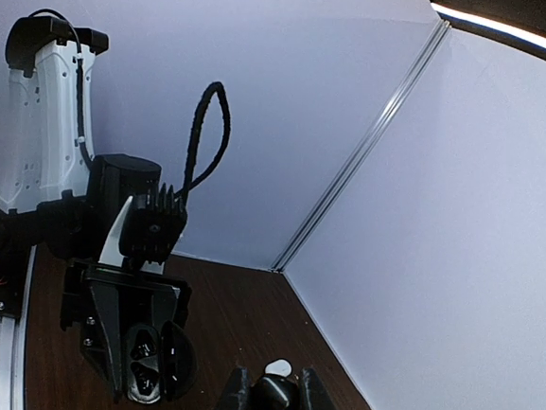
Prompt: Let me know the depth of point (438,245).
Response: ~692 mm

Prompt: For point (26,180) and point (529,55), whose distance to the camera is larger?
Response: Point (529,55)

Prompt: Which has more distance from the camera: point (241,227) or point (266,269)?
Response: Point (266,269)

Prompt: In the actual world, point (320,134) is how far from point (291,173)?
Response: ~131 mm

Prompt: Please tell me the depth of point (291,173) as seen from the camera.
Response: ~873 mm

